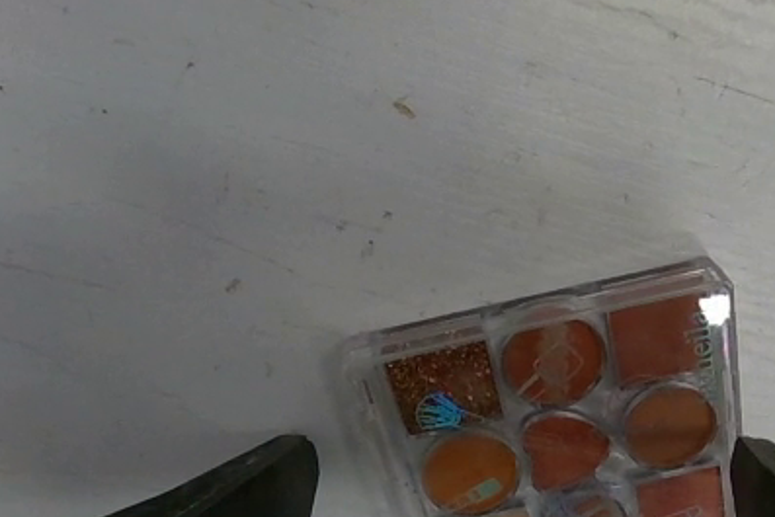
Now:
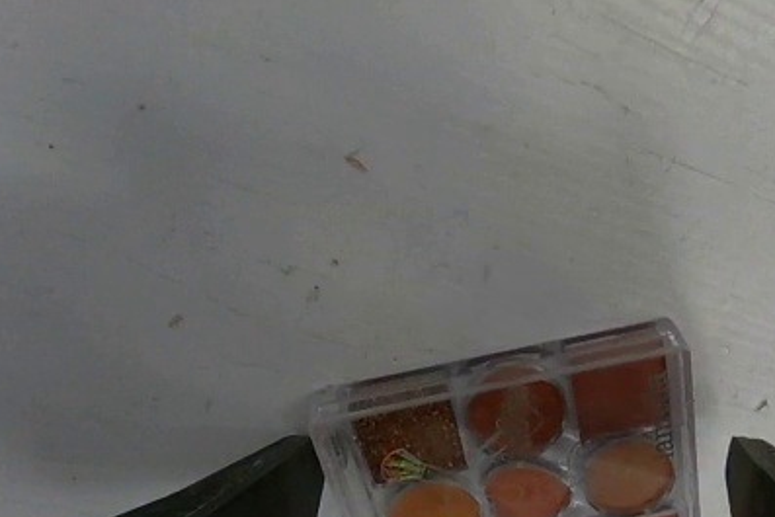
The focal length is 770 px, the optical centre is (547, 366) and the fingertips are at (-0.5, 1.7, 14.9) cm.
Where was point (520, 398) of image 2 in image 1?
[558, 338]
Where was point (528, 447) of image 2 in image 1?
[566, 393]
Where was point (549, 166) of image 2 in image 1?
[593, 99]
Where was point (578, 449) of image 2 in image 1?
[617, 396]
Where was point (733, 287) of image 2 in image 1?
out of view
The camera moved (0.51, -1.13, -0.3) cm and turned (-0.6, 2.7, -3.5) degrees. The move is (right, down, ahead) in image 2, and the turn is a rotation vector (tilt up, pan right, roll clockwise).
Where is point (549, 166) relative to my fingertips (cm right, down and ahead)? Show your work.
Same point in image 1: (593, 99)
Lens distortion: small
Corrected for the turn = (593, 99) rotated by (0.6, -2.7, 3.5) degrees = (573, 93)
Parallax in y = 93 - 166 = -73 px
Pixels from centre = 93 - 366 = -273 px
Depth = (focal length * move down - pixels from centre * move ahead) / parallax = (770 * (-1.13) - (-273) * (-0.3)) / (-73) = (-870.1 - 81.9) / (-73) = -952 / (-73) = 13.0 cm
Right of the camera = (x - centre x) * depth / focal length = (549 - 547) * 13.0 / 770 = 0.0 cm
Down from the camera = (y - centre y) * depth / focal length = (166 - 366) * 13.0 / 770 = -3.4 cm
From the fingertips = (right, down, depth) - fingertips = (0.0, -3.4, 13.0) - (-0.5, 1.7, 14.9) = (0.5, -5.1, -1.9) cm
Between the fingers? no
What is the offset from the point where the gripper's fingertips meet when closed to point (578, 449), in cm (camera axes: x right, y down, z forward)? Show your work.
Same point in image 1: (617, 396)
Lens distortion: small
Corrected for the turn = (617, 396) rotated by (0.6, -2.7, 3.5) degrees = (579, 391)
Parallax in y = 391 - 449 = -58 px
Pixels from centre = 391 - 366 = 25 px
Depth = (focal length * move down - pixels from centre * move ahead) / parallax = (770 * (-1.13) - 25 * (-0.3)) / (-58) = (-870.1 - (-7.5)) / (-58) = -862.6 / (-58) = 14.9 cm
Right of the camera = (x - centre x) * depth / focal length = (578 - 547) * 14.9 / 770 = 0.6 cm
Down from the camera = (y - centre y) * depth / focal length = (449 - 366) * 14.9 / 770 = 1.6 cm
From the fingertips = (right, down, depth) - fingertips = (0.6, 1.6, 14.9) - (-0.5, 1.7, 14.9) = (1.1, -0.1, 0.0) cm
Between the fingers? yes
